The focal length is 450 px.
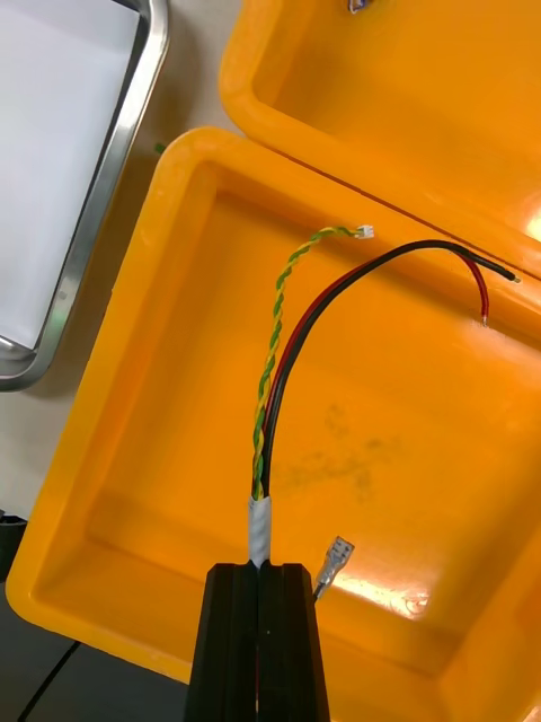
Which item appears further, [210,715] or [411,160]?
[411,160]

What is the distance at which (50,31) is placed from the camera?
252 mm

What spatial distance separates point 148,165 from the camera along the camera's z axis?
27.1 cm

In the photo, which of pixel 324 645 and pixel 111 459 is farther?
pixel 324 645

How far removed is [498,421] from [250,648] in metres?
0.274

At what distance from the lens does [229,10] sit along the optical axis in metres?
0.250

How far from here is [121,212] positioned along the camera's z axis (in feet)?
0.911

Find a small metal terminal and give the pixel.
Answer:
(334, 561)

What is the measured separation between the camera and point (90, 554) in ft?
1.048

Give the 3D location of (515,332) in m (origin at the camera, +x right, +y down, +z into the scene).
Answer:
(0.165, -0.018, 0.286)

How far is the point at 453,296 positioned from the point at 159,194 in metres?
0.183

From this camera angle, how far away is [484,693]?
310 mm

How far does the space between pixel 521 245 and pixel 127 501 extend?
11.56 inches

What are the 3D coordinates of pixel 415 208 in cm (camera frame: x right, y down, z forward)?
(7.3, -7.2, 20.9)

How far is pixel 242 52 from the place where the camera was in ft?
0.643

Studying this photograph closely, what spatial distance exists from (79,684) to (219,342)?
33.3 centimetres

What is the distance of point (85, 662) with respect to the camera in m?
0.397

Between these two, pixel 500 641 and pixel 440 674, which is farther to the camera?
pixel 440 674
